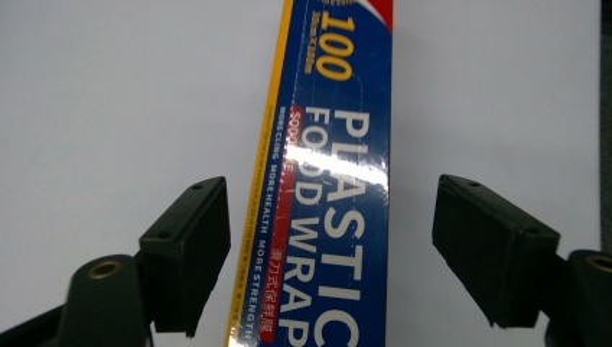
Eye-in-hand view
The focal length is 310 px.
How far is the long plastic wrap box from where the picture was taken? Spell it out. Four inches
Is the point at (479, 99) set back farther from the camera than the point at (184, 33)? No
